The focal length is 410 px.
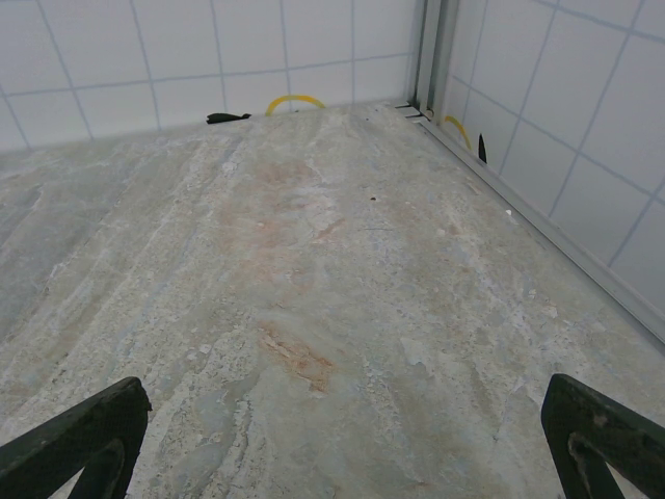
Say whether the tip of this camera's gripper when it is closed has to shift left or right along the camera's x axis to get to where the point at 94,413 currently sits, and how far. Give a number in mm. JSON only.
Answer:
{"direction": "left", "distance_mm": 48}

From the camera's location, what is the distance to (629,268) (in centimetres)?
30.8

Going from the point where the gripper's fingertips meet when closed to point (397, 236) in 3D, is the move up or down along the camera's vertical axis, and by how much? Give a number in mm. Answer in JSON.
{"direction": "up", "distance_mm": 44}

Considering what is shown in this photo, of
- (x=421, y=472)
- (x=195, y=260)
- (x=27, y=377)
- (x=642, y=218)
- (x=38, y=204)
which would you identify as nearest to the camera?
(x=421, y=472)

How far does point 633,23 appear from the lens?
0.270 metres

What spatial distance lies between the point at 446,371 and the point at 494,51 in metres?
0.340

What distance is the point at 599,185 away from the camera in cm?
32.0

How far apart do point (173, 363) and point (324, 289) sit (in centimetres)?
9.3

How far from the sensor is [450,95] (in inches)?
19.29

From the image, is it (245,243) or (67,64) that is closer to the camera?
(245,243)

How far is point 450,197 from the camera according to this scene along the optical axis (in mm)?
321

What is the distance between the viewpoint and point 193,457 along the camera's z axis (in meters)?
0.174

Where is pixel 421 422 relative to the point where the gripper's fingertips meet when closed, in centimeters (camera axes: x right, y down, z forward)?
(3.7, 4.4, 9.1)

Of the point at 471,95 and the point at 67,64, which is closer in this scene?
the point at 67,64

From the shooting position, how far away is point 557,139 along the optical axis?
35.0 cm

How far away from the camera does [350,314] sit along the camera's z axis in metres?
0.233

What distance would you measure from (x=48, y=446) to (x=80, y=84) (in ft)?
1.453

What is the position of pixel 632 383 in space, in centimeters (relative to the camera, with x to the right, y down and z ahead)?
(14.7, 6.6, 20.0)

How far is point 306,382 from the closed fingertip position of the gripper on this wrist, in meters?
0.112

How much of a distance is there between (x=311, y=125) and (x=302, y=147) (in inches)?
1.86

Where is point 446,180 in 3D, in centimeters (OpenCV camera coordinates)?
(9.2, -5.8, 33.9)

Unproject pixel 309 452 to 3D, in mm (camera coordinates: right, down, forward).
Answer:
(-12, 88, 176)

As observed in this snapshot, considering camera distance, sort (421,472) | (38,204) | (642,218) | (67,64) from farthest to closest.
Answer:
1. (67,64)
2. (38,204)
3. (642,218)
4. (421,472)

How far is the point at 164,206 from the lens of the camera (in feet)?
1.027

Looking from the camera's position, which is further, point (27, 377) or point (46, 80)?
point (46, 80)

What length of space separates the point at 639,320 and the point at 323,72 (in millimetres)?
389

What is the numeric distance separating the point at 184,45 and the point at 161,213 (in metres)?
0.208
